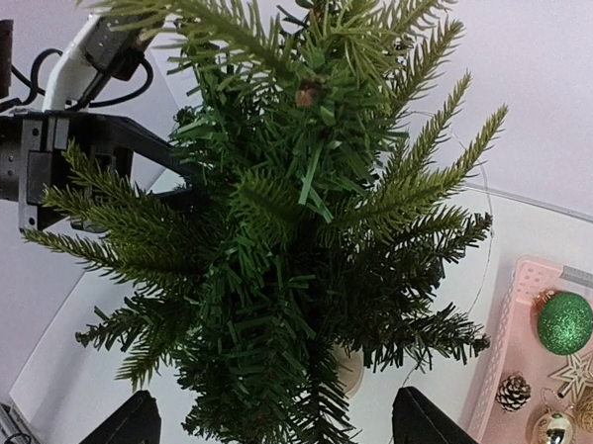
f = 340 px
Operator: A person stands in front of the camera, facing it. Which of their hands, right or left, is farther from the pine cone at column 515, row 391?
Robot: right
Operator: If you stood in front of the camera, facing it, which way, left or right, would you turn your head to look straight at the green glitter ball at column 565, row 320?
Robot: left
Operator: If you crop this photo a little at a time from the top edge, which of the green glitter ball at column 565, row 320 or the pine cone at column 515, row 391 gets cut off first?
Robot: the green glitter ball
